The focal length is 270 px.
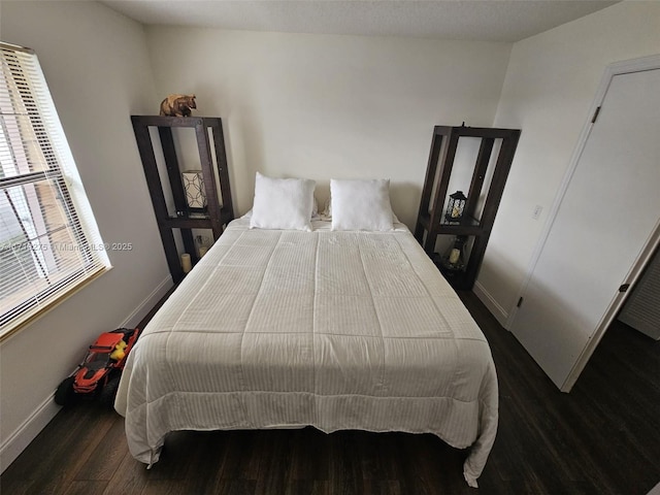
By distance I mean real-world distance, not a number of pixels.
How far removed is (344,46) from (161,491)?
312cm

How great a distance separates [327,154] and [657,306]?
9.75 feet

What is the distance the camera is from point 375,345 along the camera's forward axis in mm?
1184

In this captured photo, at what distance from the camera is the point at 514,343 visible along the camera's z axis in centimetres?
210

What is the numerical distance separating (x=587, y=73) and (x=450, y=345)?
73.3 inches

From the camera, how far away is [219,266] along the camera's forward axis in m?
1.72

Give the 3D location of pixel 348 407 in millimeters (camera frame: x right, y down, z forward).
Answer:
(83, 737, 1226)

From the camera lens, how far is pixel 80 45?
5.33 ft

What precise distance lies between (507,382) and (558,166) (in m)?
1.50

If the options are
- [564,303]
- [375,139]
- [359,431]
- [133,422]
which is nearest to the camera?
[133,422]

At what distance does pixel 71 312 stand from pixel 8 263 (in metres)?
0.44

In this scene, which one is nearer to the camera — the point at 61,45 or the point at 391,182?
the point at 61,45

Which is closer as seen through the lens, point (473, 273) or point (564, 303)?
point (564, 303)

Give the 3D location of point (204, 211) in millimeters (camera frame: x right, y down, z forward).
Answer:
(-1226, -348, 2607)

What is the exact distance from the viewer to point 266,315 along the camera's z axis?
51.4 inches

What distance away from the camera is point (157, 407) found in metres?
1.19

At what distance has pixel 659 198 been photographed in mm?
1255

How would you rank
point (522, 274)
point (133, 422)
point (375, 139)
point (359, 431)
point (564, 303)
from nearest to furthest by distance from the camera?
point (133, 422) < point (359, 431) < point (564, 303) < point (522, 274) < point (375, 139)

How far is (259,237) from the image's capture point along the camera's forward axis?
2.16m

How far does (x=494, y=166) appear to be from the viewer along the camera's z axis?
2.44 m

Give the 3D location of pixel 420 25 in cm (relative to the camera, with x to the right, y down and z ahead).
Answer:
(66, -163, 195)

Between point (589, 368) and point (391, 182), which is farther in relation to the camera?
point (391, 182)

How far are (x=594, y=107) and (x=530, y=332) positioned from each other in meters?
1.53
